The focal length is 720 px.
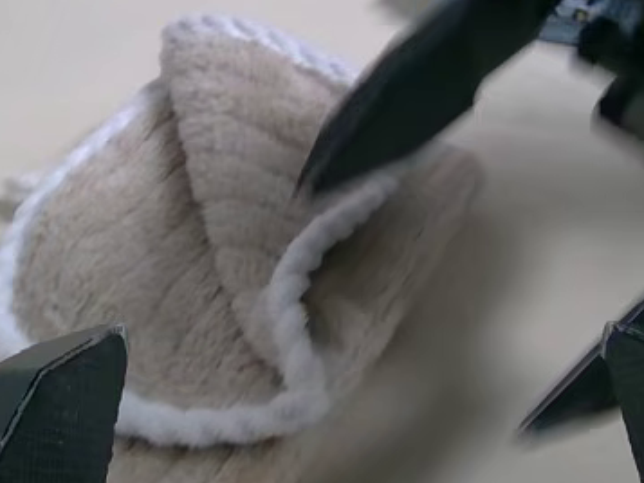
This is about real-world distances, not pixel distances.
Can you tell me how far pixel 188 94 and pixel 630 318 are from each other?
13.5cm

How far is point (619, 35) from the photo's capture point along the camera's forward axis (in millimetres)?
155

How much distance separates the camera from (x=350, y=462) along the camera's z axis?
0.555 ft

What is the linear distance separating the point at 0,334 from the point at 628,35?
0.165m

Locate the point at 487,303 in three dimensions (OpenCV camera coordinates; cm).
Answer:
(4.8, 1.8, 20.9)

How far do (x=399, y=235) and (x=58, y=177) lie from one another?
111 millimetres

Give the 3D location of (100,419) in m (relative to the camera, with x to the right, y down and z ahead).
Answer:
(-0.029, 0.023, 0.090)

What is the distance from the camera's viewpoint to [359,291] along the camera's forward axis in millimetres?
192

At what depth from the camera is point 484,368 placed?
19.3 centimetres

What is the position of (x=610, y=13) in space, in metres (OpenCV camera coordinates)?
(0.062, -0.049, 0.156)

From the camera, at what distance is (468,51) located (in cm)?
17.4

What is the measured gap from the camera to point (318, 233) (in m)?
0.185

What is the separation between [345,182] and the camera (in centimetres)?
16.7

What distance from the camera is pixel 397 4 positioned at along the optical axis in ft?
1.243

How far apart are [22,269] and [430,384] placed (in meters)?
0.121

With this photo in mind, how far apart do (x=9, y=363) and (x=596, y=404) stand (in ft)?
0.316

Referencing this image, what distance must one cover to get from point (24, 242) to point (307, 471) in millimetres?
113

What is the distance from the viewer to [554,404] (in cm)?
12.7
